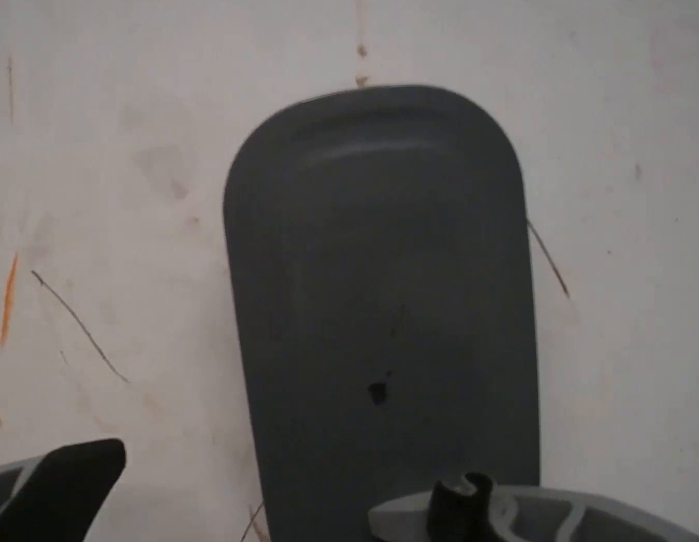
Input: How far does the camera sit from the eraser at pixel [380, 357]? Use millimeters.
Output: 97 millimeters
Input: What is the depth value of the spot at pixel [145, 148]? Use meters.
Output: 0.117 meters
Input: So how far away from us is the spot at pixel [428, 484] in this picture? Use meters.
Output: 0.099 meters
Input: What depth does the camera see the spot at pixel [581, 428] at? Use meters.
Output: 0.125 meters
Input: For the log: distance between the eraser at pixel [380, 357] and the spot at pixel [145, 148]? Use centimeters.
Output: 7.4 centimeters
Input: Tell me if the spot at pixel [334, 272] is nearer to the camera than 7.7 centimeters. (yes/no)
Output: No
